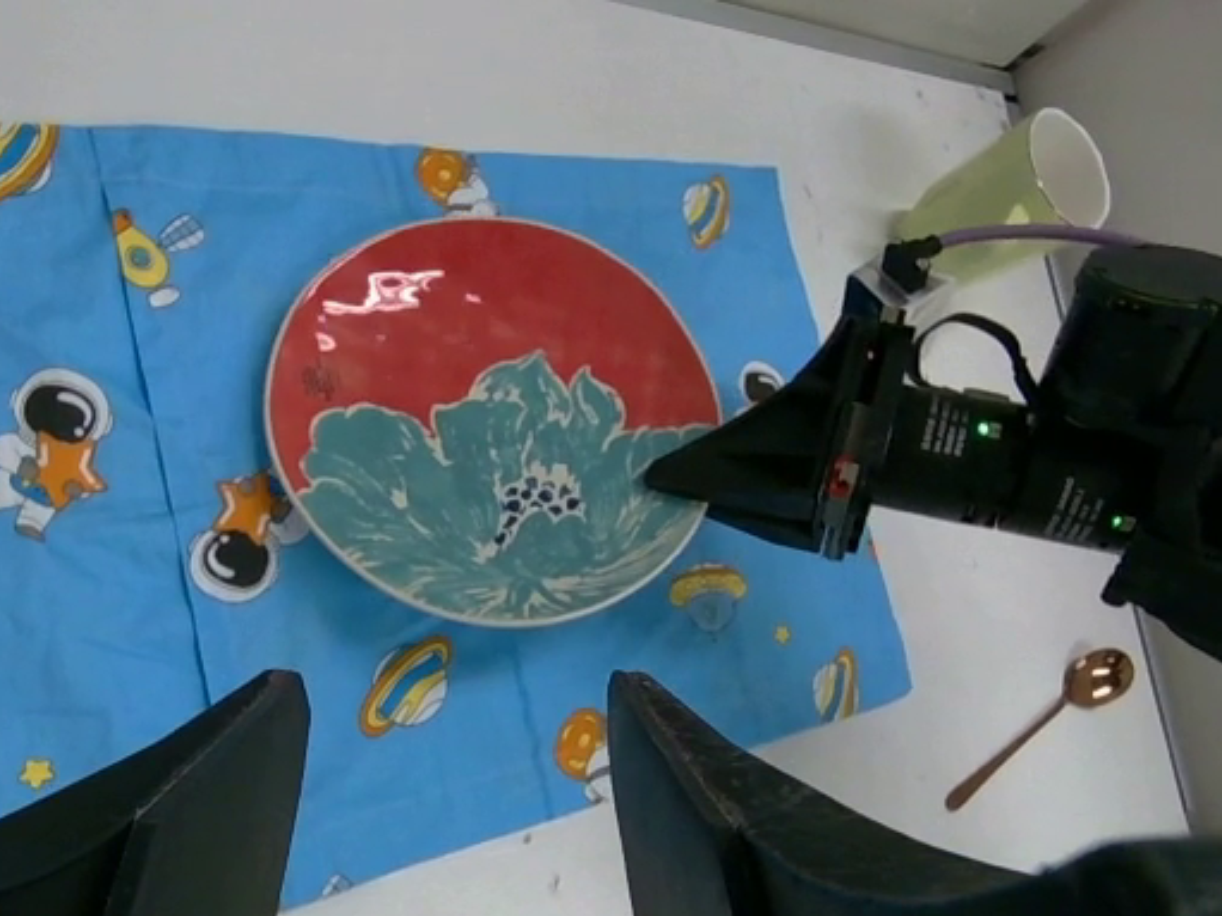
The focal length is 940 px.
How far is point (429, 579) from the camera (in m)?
0.42
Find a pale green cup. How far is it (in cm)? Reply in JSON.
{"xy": [1041, 173], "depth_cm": 58.9}
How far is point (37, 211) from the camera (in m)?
0.40
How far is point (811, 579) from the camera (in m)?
0.57
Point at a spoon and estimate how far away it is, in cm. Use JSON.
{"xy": [1098, 680], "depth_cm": 67.5}
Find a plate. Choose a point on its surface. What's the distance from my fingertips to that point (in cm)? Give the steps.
Where the fingertips would meet: pixel (450, 689), depth ≈ 14.9 cm
Plate: pixel (484, 376), depth ≈ 46.4 cm
Forward = object depth − fingertip depth = 46.4 − 14.9 = 31.5 cm
Right of the fingertips ≈ 0.4 cm
Down from the fingertips ≈ -12.1 cm
Total distance = √(forward² + right² + down²) = √(31.5² + 0.4² + (-12.1)²) = 33.7 cm
